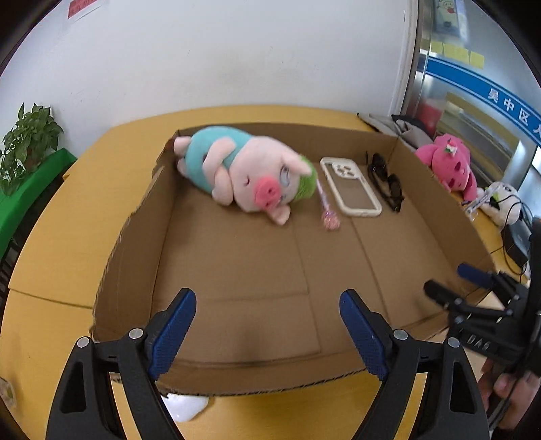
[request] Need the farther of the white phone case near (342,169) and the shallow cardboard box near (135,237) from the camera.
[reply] the white phone case
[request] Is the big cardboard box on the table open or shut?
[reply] Open
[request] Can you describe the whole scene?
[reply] A large brown cardboard box sits on a light wooden table, with a plush toy, a white frame-like item, a slim pink-ended item and a dark item gathered towards its far side. Black gripper fingers reach in from the bottom of the view, and another black gripper is at the right edge near a hand. A green plant stands at the left, and a pink plush and other items lie beyond the box on the right.
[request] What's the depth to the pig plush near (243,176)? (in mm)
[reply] 229 millimeters
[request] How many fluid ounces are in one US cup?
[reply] 8 fluid ounces
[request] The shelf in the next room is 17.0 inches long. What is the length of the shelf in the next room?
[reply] 17.0 inches
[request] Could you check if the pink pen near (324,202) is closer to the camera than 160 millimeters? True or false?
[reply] false
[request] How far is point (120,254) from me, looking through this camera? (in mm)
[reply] 147 millimeters
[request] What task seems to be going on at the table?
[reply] Packing or unpacking items with a gripper
